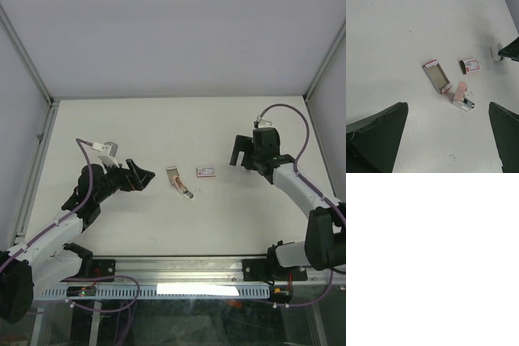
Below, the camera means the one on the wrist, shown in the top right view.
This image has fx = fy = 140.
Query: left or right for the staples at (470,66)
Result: right
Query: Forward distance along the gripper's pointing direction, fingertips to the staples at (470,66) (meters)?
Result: 0.215 m
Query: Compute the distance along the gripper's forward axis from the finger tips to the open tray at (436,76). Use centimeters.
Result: 14.7 cm
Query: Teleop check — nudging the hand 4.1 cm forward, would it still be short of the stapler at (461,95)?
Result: yes
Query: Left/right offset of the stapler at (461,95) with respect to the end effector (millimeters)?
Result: 28 mm to the right
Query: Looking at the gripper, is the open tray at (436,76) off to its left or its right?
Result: left
